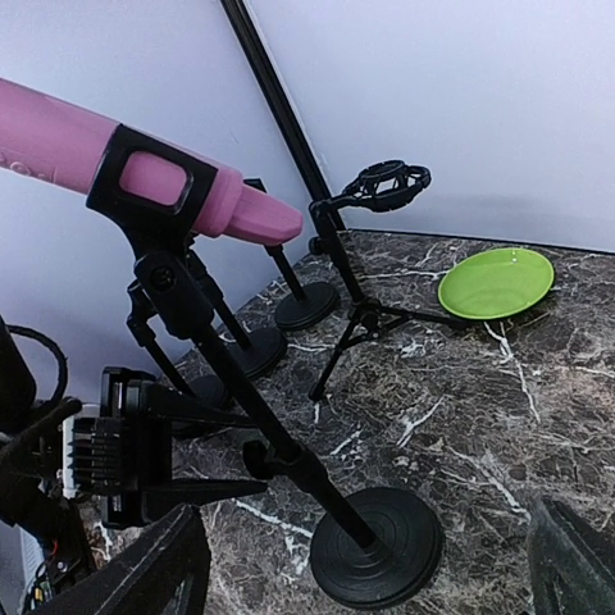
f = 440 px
Suppose the picture is rotated 180 degrees. Which side of the gripper would the pink microphone then be on, left or right?
[1] left [2] right
-> 2
Turning the photo upside down by flipping it top to bottom, on which side would the pink microphone appear, left or right?
[1] left [2] right
-> 1
